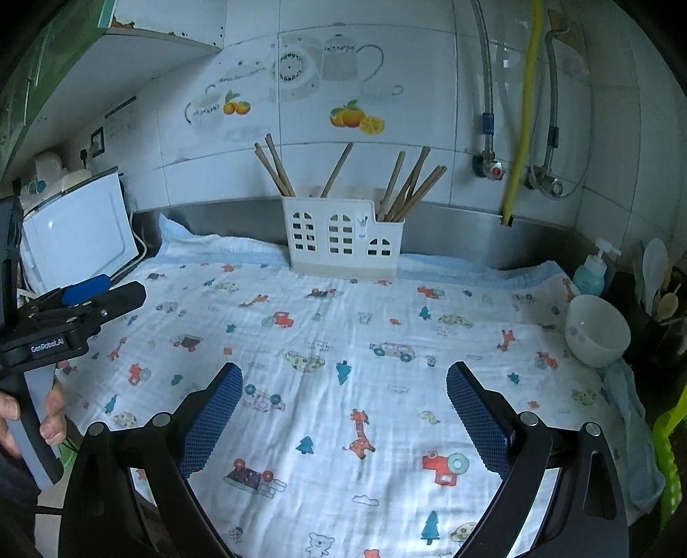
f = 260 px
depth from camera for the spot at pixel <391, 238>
16.0 inches

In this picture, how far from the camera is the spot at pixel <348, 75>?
14.0 inches

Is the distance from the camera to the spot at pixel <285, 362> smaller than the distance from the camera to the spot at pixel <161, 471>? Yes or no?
no

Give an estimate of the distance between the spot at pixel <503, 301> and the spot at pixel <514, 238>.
6.2 inches

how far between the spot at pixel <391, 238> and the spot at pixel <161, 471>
15.9 inches

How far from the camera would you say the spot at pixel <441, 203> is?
18.5 inches

